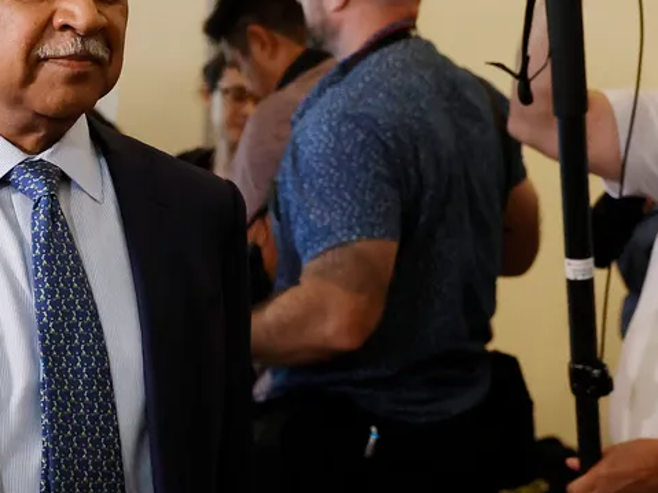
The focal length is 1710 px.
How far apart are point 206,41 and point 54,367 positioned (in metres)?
2.91

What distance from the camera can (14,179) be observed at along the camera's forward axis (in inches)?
75.2

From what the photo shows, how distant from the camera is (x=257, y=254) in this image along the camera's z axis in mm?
3405

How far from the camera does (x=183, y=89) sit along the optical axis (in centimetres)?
476

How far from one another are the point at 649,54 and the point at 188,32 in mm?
1515

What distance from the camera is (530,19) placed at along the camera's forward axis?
8.78 ft

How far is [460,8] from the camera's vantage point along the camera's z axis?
528 centimetres

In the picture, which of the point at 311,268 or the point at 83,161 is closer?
the point at 83,161

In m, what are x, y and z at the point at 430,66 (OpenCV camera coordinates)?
(0.17, -0.30, 2.92)

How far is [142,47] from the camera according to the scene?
472 cm

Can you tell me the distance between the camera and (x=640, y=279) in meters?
3.46

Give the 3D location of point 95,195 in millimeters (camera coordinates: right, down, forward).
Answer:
(-270, -59, 1969)

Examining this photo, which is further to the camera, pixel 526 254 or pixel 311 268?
pixel 526 254

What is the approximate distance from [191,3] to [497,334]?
1476mm

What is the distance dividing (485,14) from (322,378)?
264 centimetres

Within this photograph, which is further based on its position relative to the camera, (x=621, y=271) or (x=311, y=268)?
(x=621, y=271)

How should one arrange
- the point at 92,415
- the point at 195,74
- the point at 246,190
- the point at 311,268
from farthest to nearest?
the point at 195,74 → the point at 246,190 → the point at 311,268 → the point at 92,415

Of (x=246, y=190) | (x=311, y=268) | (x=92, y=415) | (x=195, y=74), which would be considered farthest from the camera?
(x=195, y=74)

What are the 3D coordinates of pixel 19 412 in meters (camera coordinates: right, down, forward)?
(-0.34, 0.18, 1.84)

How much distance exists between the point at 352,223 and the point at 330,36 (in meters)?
0.45

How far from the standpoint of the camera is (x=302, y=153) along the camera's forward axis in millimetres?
2829

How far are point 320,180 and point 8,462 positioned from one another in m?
1.06

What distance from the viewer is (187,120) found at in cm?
481
